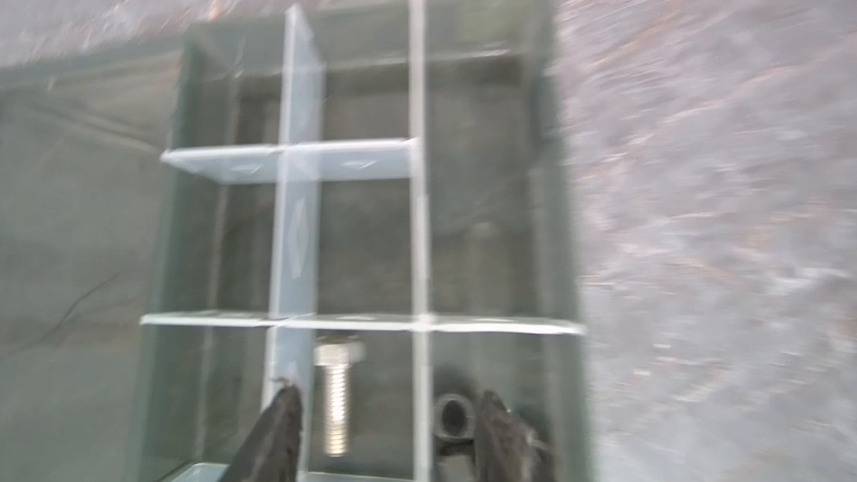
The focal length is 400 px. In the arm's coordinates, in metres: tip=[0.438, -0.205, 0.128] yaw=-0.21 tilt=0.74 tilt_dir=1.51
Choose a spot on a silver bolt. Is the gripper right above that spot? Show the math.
Silver bolt: pixel (338, 399)
Spot straight below the gripper: (412, 346)
Gap right in the picture ~ -0.037 m
Gap up in the picture ~ -0.023 m
Picture right, in the arm's axes = (cos(yaw), sin(yaw)) = (cos(-0.21), sin(-0.21)) = (0.978, -0.208)
Picture up, in the arm's axes = (-sin(yaw), cos(yaw)) = (0.208, 0.978)
Move = gap right * picture right + gap up * picture up = -0.037 * (0.978, -0.208) + (-0.023) * (0.208, 0.978) = (-0.041, -0.015) m
New position = tip + move = (0.438, -0.205) + (-0.041, -0.015) = (0.397, -0.220) m
Length of the move = sqrt((-0.041)**2 + (-0.015)**2) = 0.044 m
Lined up (within 0.02 m)? 0.044 >= 0.02, so no
